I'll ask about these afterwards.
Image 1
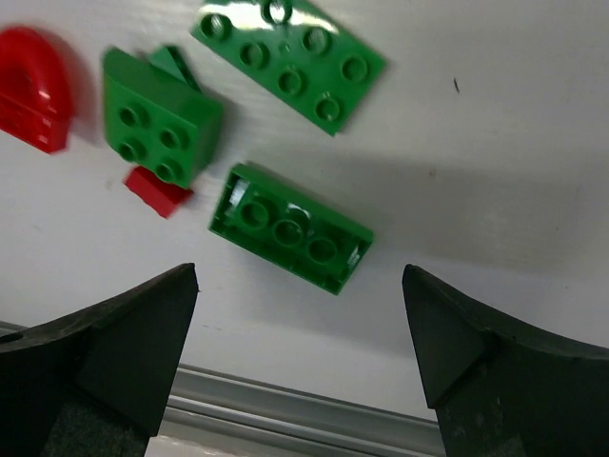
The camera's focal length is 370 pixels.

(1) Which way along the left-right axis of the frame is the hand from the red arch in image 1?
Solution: right
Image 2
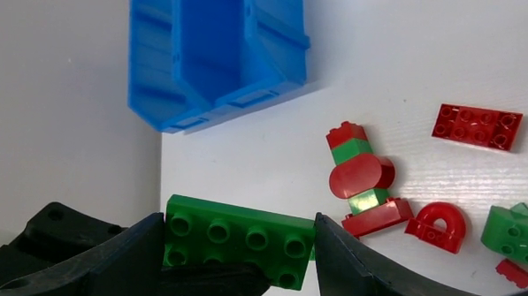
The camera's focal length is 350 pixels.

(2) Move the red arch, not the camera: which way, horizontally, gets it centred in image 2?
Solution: left
